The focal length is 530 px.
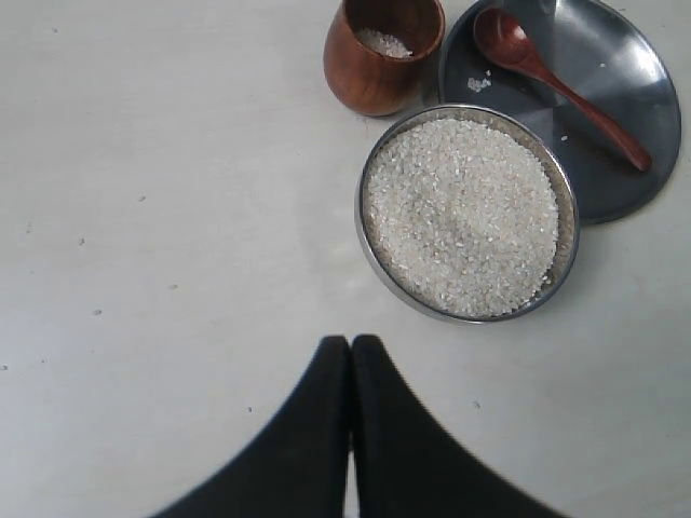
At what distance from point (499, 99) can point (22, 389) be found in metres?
0.378

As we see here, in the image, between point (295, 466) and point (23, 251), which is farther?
point (23, 251)

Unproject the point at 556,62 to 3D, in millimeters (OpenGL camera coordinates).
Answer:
(173, 141, -436)

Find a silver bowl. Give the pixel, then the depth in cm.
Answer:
(376,263), 29.7 cm

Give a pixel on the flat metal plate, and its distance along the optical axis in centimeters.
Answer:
(637, 87), 43.9 centimeters

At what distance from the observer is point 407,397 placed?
8.8 cm

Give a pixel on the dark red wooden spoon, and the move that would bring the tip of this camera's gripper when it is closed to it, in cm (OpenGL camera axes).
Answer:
[561, 91], offset (16.8, 14.4, -29.8)

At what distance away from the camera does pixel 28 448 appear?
0.974ft

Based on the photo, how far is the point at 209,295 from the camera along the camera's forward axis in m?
0.338

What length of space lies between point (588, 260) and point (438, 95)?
0.166 metres

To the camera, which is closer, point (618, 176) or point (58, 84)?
point (58, 84)

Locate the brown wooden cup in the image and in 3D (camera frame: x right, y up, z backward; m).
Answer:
[378,65], at (0.021, 0.104, -0.327)

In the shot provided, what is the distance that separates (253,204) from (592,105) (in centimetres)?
27.2

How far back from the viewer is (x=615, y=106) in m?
0.434

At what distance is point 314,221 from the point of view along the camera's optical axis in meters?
0.365

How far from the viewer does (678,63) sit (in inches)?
18.35

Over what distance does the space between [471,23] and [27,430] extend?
0.405 m

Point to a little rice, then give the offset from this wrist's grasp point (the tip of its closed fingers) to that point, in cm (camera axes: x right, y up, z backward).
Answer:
(383, 41), offset (2.7, 17.1, -26.3)

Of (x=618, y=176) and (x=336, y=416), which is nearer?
(x=336, y=416)

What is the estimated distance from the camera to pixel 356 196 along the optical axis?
1.013 ft

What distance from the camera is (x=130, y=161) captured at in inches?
13.93

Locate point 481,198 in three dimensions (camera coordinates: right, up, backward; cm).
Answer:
(8.6, 2.4, -33.6)
